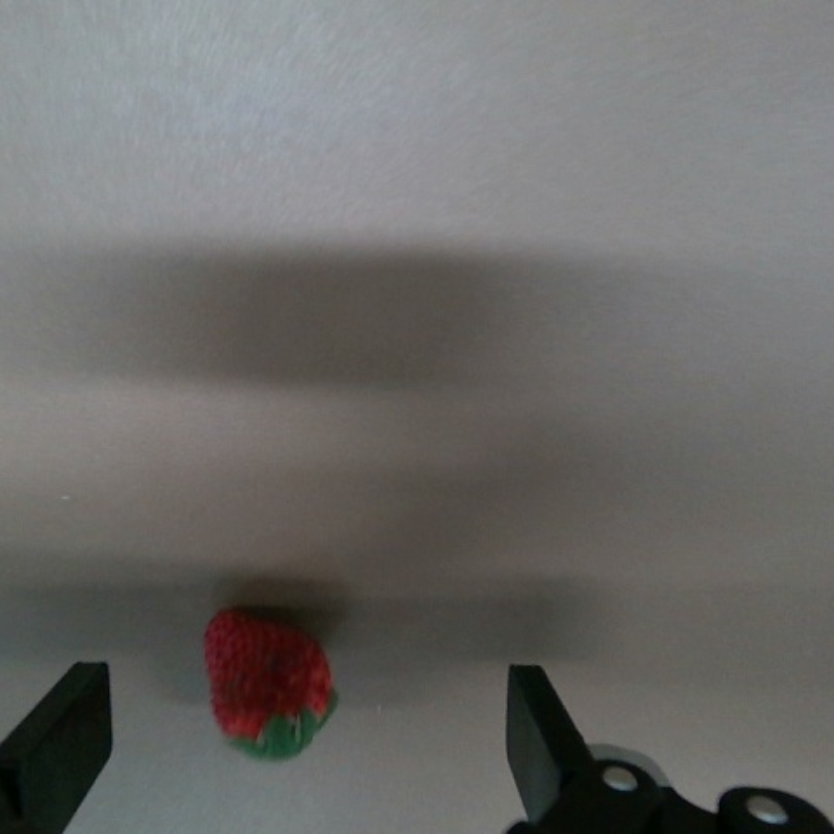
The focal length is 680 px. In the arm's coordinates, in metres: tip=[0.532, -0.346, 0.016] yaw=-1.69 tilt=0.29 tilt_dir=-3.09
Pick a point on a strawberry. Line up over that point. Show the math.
Strawberry: at (268, 669)
Spot straight below the gripper: (310, 666)
Error right in the picture ≈ -0.010 m
Error up in the picture ≈ 0.001 m
Picture right, in the arm's axes = (cos(yaw), sin(yaw)) = (cos(-1.69), sin(-1.69)) = (-0.119, -0.993)
Picture up, in the arm's axes = (-sin(yaw), cos(yaw)) = (0.993, -0.119)
Move = error right · picture right + error up · picture up = -0.010 · (-0.119, -0.993) + 0.001 · (0.993, -0.119) = (0.002, 0.010) m
Goal = tip + move = (0.532, -0.346) + (0.002, 0.010) = (0.534, -0.336) m
Distance to move = √(0.002² + 0.010²) = 0.010 m
Lined up before moving (within 0.02 m)? 0.010 < 0.02, so yes
